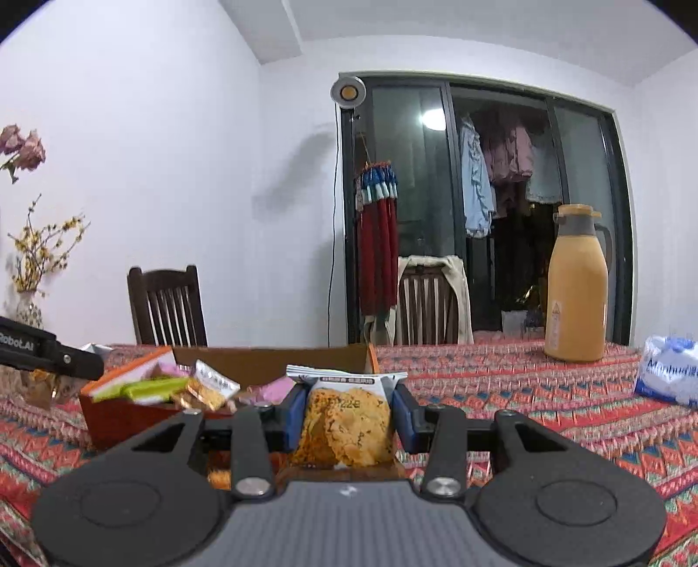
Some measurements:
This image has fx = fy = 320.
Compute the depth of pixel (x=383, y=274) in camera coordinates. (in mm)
Maybe 1571 mm.

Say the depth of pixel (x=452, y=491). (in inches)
2.2 in from the camera.

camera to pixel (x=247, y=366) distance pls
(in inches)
Approximately 18.6 in.

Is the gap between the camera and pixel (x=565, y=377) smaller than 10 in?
nope

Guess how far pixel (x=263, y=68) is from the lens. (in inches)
72.0 in.

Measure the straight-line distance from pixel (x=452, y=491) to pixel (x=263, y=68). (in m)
That's roughly 2.655 m.

